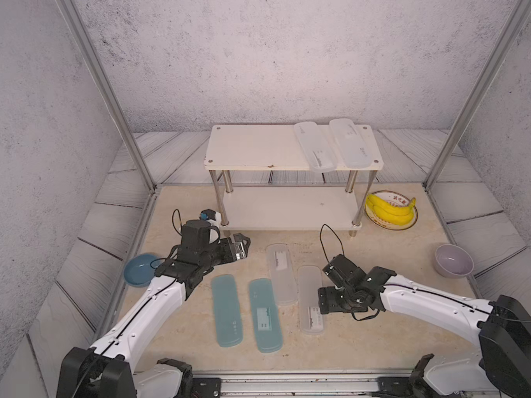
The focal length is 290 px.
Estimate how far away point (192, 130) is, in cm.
108.0
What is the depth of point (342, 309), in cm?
75.7
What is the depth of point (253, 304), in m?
0.899
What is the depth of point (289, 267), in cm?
97.3
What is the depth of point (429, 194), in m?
1.266
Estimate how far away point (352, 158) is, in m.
0.816
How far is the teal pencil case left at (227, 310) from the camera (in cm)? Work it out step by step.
Edge pixels: (223, 274), (231, 346)
Physical span: about 22.3 cm
Apparent span = sqrt((231 - 223)^2 + (346 - 274)^2) = 72 px
Distance from the camera = focal length * physical span / apparent span = 290 * 22.3 / 72 = 89.8 cm
